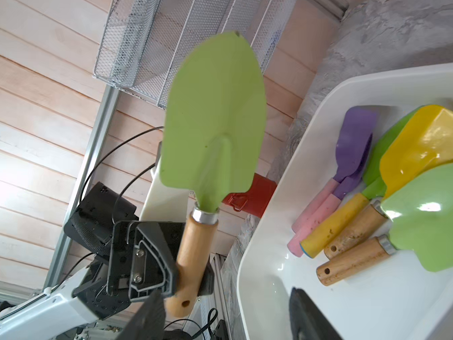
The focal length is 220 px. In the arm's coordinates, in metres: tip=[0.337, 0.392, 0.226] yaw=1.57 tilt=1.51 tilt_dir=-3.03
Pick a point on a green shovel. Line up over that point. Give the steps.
Green shovel: pixel (212, 114)
Where the gripper would land: below the image
Gap right in the image ~ 0.040 m
Gap up in the image ~ 0.072 m
Image right, in the arm's axes = (cos(yaw), sin(yaw)) = (cos(1.57), sin(1.57)) = (0.001, 1.000)
Image up, in the arm's axes = (-sin(yaw), cos(yaw)) = (-1.000, 0.001)
Move = gap right * image right + gap up * image up = 0.040 * (0.001, 1.000) + 0.072 * (-1.000, 0.001) = (-0.072, 0.040) m
New position = tip + move = (0.337, 0.392) + (-0.072, 0.040) = (0.265, 0.432) m
Distance to move = sqrt((-0.072)**2 + 0.040**2) = 0.082 m
Lined up to begin with (within 0.02 m)? 0.082 >= 0.02, so no
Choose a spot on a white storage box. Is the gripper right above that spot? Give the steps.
White storage box: pixel (268, 220)
Where the gripper would land: below the image
Gap right in the image ~ -0.124 m
Gap up in the image ~ 0.222 m
Image right, in the arm's axes = (cos(yaw), sin(yaw)) = (cos(1.57), sin(1.57)) = (0.001, 1.000)
Image up, in the arm's axes = (-sin(yaw), cos(yaw)) = (-1.000, 0.001)
Move = gap right * image right + gap up * image up = -0.124 * (0.001, 1.000) + 0.222 * (-1.000, 0.001) = (-0.222, -0.124) m
New position = tip + move = (0.337, 0.392) + (-0.222, -0.124) = (0.115, 0.268) m
Distance to move = sqrt((-0.222)**2 + (-0.124)**2) = 0.254 m
Lined up (within 0.02 m)? 0.254 >= 0.02, so no
